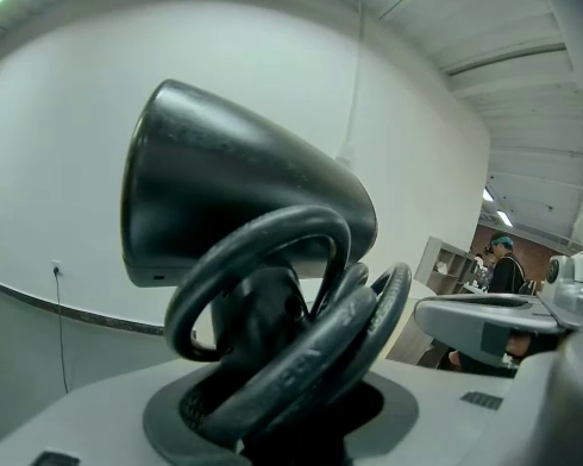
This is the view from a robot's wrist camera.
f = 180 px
Straight-line distance, the spot at pixel (395, 220) to the spot at pixel (324, 96)? In inches, please. Format: JSON
Answer: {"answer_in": 36.5}
The spot at pixel (395, 220) is how far from the camera? In inches, please. Format: JSON
Answer: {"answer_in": 48.0}
What's the camera's distance to the spot at pixel (173, 316)? In inches, please. Format: JSON
Answer: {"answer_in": 2.2}
What is the depth value of the spot at pixel (324, 96)? In inches, please. Format: JSON
Answer: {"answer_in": 36.5}
Find the distance between the spot at pixel (384, 219) and the spot at pixel (351, 163). In inches, please. Format: JSON
Answer: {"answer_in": 17.7}
